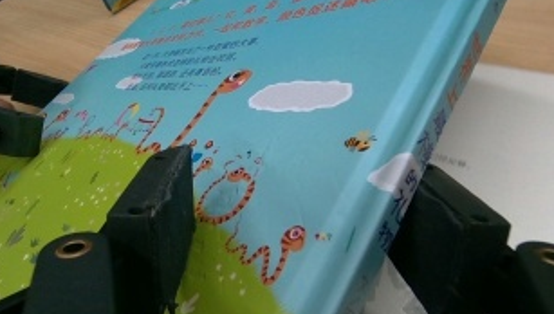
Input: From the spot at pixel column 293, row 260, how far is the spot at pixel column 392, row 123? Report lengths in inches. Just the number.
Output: 1.3
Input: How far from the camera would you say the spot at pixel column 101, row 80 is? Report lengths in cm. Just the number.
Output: 23.8
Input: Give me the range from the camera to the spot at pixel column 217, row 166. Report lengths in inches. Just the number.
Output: 4.0
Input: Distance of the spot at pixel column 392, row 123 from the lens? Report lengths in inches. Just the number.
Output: 3.2
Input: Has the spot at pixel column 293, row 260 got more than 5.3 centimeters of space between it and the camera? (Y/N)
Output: Y
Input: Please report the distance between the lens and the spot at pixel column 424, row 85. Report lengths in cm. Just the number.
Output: 8.5
